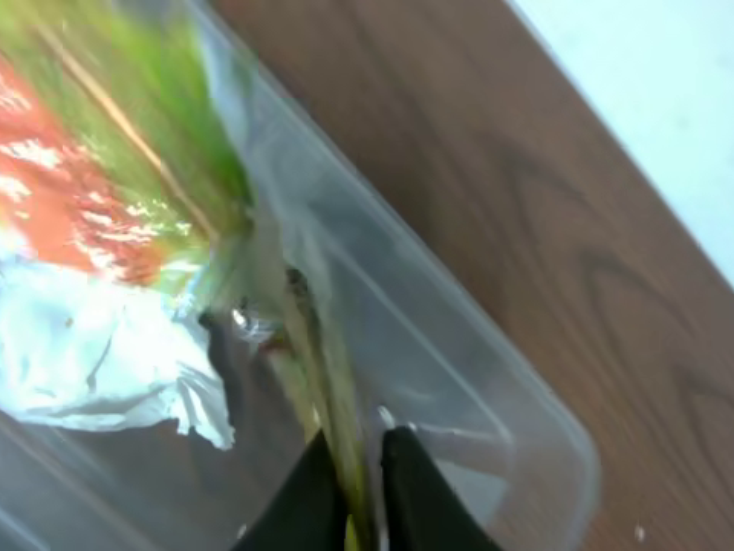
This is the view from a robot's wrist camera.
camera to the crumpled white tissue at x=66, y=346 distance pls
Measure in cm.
17.6 centimetres

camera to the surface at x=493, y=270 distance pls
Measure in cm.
29.7 centimetres

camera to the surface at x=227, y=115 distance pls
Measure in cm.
24.4 centimetres

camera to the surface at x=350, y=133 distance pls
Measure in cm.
27.5 centimetres

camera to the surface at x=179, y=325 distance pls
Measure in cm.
19.1 centimetres

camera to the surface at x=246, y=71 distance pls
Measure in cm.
25.5 centimetres

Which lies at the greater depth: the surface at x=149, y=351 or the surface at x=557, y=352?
the surface at x=557, y=352

